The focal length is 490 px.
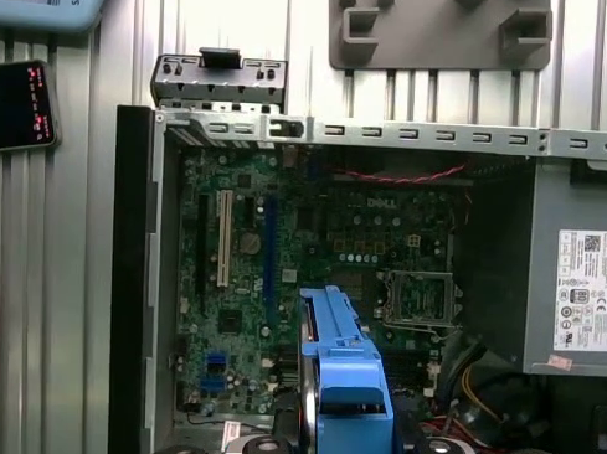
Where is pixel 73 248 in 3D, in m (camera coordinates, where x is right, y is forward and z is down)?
(-0.218, 0.464, 0.021)

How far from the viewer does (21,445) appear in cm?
46.8

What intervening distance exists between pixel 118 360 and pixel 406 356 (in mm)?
265

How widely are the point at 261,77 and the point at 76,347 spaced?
318mm

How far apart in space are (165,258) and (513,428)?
357mm

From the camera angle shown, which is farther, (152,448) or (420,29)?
(420,29)

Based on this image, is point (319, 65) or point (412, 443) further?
point (319, 65)

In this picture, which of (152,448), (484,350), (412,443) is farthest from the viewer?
(484,350)

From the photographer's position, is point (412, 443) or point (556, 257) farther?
point (556, 257)

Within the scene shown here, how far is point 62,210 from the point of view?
463 mm

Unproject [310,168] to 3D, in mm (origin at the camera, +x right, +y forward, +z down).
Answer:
(7, 447, -53)

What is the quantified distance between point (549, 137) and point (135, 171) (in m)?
0.25

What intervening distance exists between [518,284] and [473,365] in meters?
0.17

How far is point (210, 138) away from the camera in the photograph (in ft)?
0.95

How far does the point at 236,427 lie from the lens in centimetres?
40.8

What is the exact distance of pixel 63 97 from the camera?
45.9 cm

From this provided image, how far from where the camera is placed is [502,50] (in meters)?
0.46

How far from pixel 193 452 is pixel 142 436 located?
22.3 cm

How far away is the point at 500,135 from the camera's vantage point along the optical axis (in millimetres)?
294

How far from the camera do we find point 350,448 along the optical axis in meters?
0.13

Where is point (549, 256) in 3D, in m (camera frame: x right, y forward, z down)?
(0.157, 0.312, 0.019)

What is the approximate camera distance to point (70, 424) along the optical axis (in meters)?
0.47

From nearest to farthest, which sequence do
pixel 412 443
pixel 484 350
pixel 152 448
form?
pixel 412 443 < pixel 152 448 < pixel 484 350
